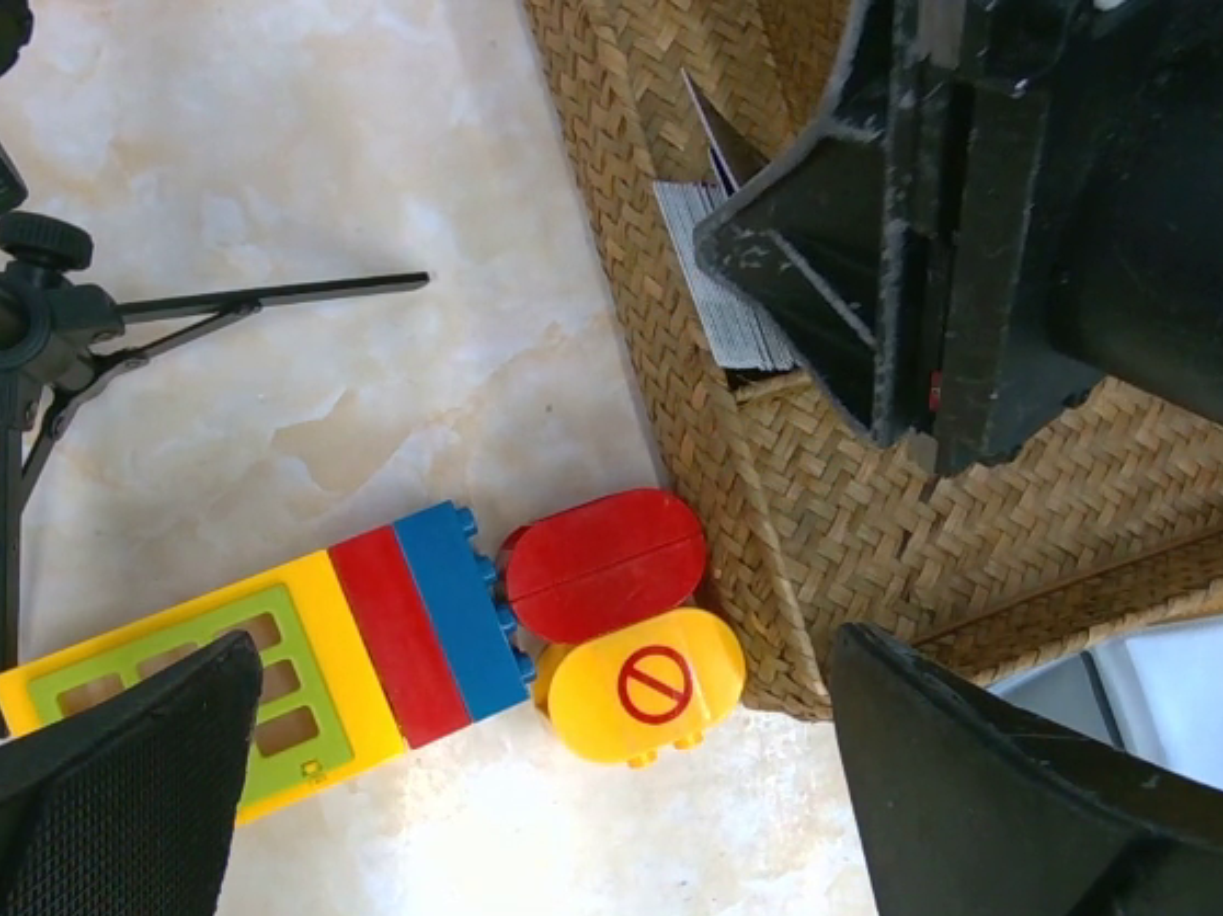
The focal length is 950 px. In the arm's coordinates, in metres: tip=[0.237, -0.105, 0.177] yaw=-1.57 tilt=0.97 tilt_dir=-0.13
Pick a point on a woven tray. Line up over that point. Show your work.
Woven tray: at (1009, 559)
Where the gripper would land: (467, 629)
Gap right in the image: about 0.200 m
Gap up in the image: about 0.024 m
Image right, in the arm's axes = (cos(yaw), sin(yaw)) = (cos(-1.57), sin(-1.57)) = (0.001, -1.000)
Image up, in the arm's axes = (-sin(yaw), cos(yaw)) = (1.000, 0.001)
Move = gap right * image right + gap up * image up = 0.200 * (0.001, -1.000) + 0.024 * (1.000, 0.001) = (0.024, -0.200) m
Goal = tip + move = (0.237, -0.105) + (0.024, -0.200) = (0.261, -0.305) m
Length of the move = sqrt(0.024^2 + (-0.200)^2) = 0.201 m
Lined up before moving (within 0.02 m)? 0.201 >= 0.02, so no
